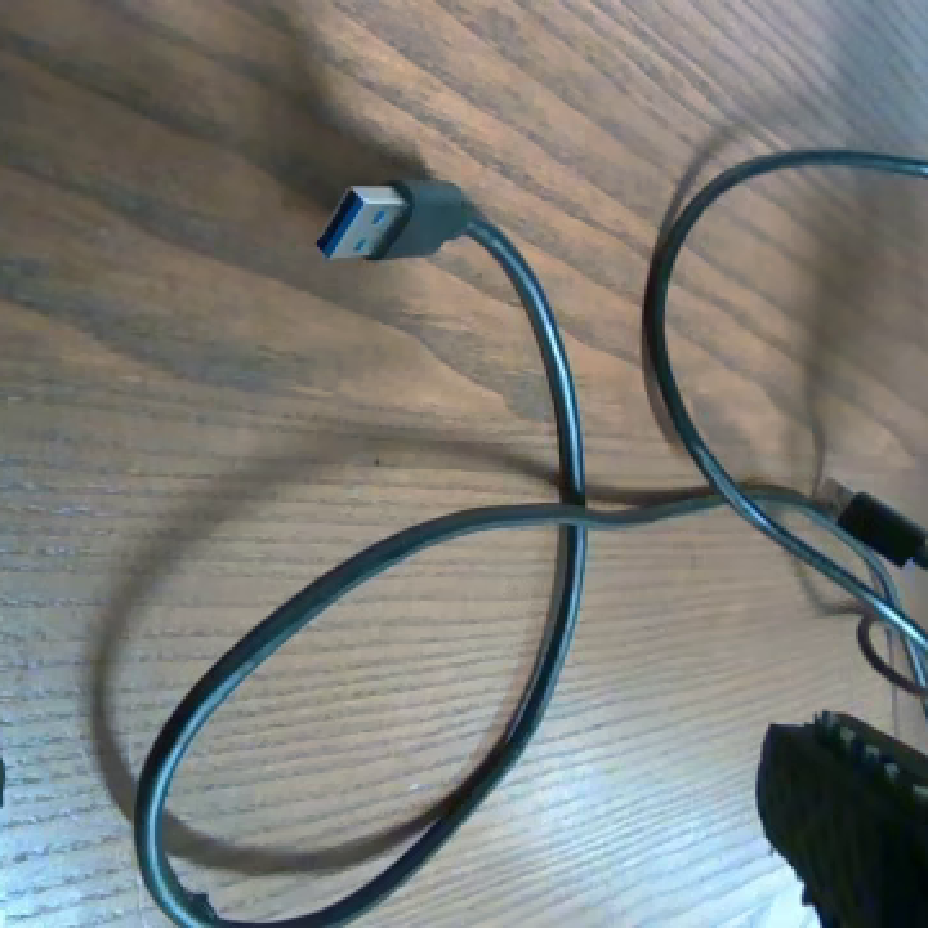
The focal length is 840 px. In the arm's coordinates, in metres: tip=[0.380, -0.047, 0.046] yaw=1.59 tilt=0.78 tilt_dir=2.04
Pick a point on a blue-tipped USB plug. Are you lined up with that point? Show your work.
Blue-tipped USB plug: at (393, 220)
Going straight down, the gripper lands at: (147, 632)
Offset right in the picture ~ 0.039 m
Offset up in the picture ~ 0.067 m
Picture right, in the arm's axes = (cos(yaw), sin(yaw)) = (cos(1.59), sin(1.59)) = (-0.019, 1.000)
Picture up, in the arm's axes = (-sin(yaw), cos(yaw)) = (-1.000, -0.019)
Move = offset right * picture right + offset up * picture up = 0.039 * (-0.019, 1.000) + 0.067 * (-1.000, -0.019) = (-0.068, 0.038) m
Target = tip + move = (0.380, -0.047) + (-0.068, 0.038) = (0.312, -0.009) m
Length of the move = sqrt((-0.068)**2 + 0.038**2) = 0.078 m
Lined up (within 0.02 m)? 0.078 >= 0.02, so no
